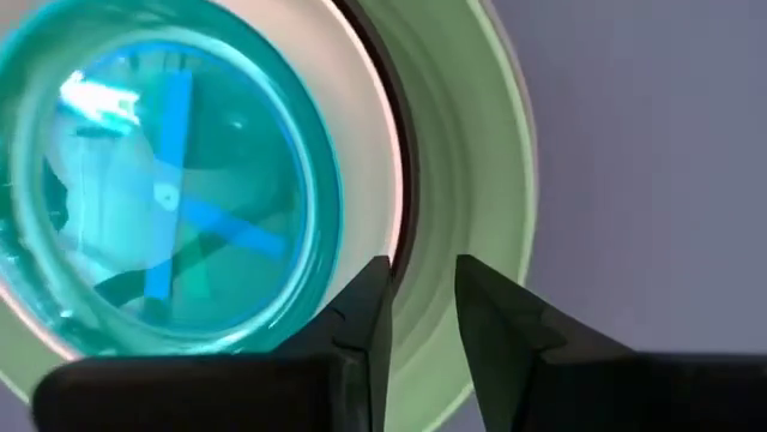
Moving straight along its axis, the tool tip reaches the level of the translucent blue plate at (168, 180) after 70 millimeters.
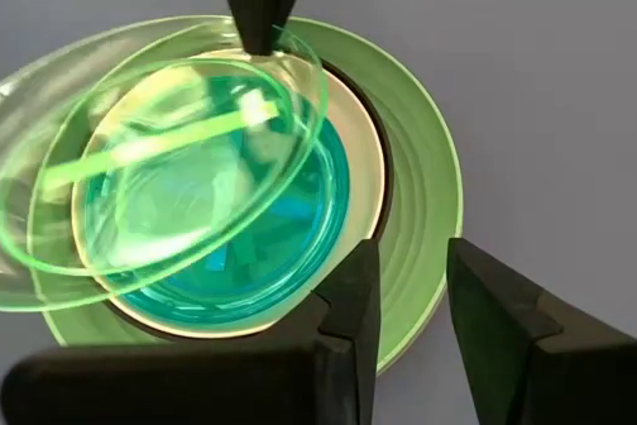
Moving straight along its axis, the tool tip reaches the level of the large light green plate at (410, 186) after 157 millimeters.
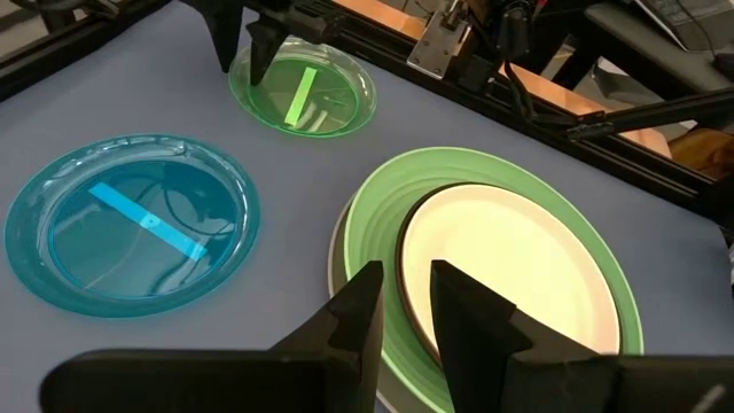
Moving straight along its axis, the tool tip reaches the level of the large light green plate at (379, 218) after 183 millimeters.
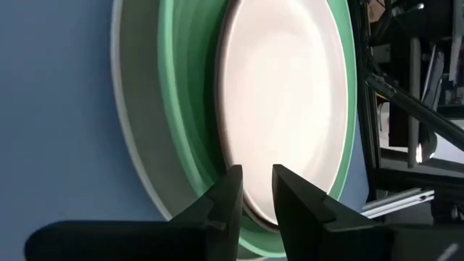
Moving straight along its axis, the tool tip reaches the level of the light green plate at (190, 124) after 10 millimeters.
